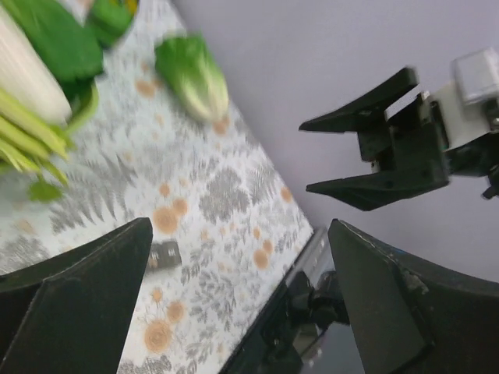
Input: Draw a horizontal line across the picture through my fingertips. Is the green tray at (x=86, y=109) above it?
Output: Yes.
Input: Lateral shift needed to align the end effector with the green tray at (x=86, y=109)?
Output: Estimate: 201 millimetres to the left.
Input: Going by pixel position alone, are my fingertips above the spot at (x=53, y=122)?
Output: No.
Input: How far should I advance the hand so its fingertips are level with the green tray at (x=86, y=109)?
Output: It's 244 millimetres.
